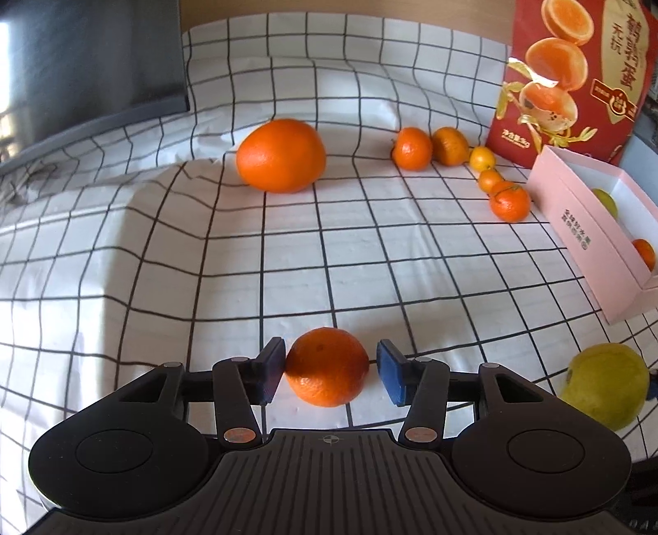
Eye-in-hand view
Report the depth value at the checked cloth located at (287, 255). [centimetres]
About 23.6 centimetres
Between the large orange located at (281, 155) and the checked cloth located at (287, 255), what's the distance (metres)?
About 0.085 metres
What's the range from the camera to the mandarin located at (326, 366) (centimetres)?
About 13.4 centimetres
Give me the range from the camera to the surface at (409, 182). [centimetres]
About 30.9 centimetres
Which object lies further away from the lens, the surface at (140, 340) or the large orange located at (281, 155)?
The large orange located at (281, 155)
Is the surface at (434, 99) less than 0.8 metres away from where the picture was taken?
Yes
